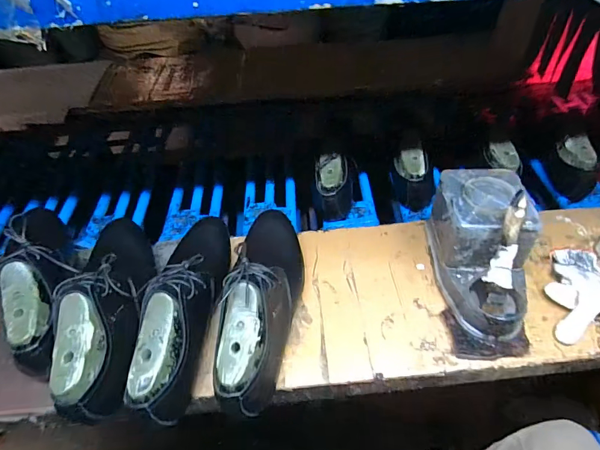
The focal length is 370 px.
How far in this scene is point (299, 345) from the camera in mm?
469

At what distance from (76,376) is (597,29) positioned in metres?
0.986

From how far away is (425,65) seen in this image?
48.26 inches

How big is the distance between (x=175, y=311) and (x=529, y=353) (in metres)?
0.411

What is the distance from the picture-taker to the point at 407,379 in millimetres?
440

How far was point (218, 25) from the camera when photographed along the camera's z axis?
102.30 inches

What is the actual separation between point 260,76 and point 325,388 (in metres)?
1.382

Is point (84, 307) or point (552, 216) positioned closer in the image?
point (84, 307)

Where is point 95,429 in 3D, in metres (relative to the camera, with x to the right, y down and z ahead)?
(-0.535, 0.540, 1.002)

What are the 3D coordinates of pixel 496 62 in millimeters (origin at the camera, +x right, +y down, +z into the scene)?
(546, -450, 1020)

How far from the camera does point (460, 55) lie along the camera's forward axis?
1.117 meters

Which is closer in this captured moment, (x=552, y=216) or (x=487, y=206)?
(x=487, y=206)

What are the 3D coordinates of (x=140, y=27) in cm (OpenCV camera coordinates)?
(-101.4, -126.4, 243.2)

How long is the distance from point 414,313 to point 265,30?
2.294 metres

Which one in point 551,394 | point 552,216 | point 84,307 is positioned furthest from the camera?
point 551,394

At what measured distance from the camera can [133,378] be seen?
0.379m

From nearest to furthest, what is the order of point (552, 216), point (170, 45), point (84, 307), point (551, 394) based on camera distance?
point (84, 307) → point (552, 216) → point (551, 394) → point (170, 45)

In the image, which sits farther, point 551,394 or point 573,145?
point 551,394

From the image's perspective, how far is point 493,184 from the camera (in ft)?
1.550

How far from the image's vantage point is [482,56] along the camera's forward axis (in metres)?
1.054

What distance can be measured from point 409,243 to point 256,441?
0.689 metres

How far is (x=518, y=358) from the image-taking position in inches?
16.95

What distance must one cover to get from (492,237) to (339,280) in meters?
0.205
